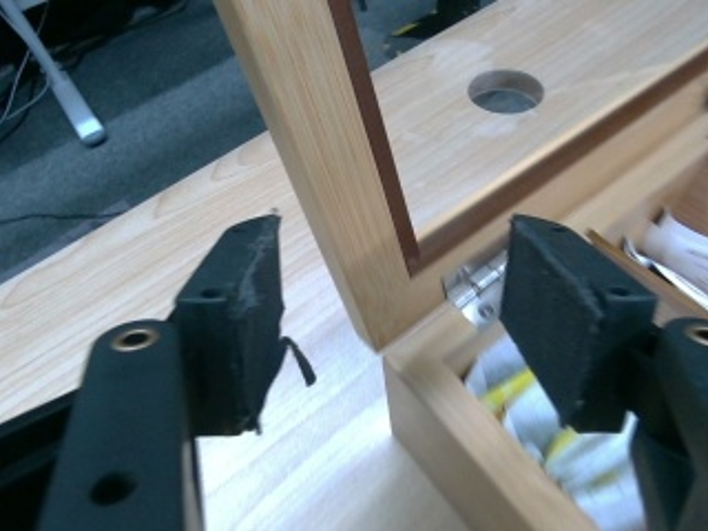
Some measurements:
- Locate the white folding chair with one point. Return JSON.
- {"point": null}
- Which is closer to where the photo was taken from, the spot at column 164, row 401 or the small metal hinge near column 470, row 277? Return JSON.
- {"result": "spot at column 164, row 401"}
